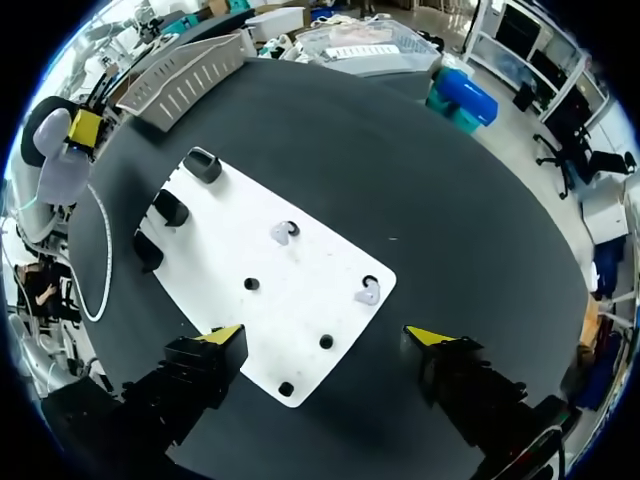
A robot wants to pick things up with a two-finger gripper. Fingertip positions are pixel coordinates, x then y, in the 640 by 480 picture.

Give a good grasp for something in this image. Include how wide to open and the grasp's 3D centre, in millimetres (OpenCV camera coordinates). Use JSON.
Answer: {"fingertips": [[165, 228], [187, 193]], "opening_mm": 49, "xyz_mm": [-171, -47, 197]}

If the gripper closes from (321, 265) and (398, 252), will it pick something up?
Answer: No

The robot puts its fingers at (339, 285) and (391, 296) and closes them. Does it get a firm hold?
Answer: Yes

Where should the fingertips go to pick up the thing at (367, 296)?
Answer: [[343, 282], [388, 294]]

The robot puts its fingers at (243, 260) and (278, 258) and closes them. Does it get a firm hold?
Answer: No

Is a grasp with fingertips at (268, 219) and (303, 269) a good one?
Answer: Yes

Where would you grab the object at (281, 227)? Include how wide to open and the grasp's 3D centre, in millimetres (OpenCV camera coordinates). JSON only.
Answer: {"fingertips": [[268, 241], [306, 238]], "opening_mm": 33, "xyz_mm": [-32, -9, 177]}

